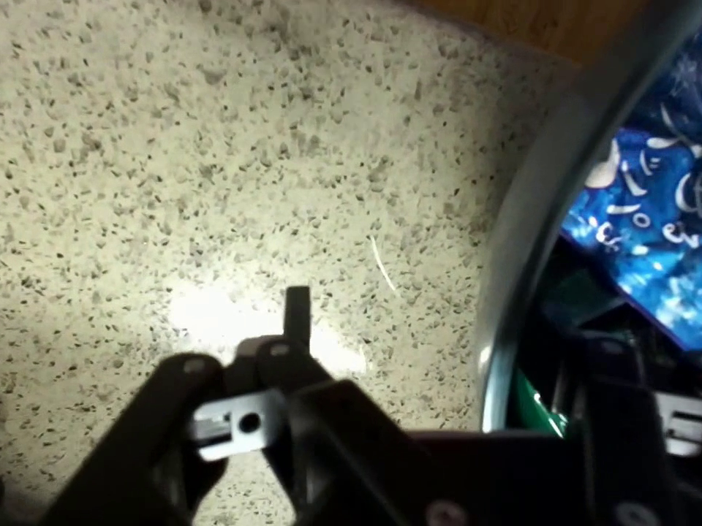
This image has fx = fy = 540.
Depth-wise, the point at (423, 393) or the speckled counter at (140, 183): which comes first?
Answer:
The speckled counter at (140, 183) sits closer.
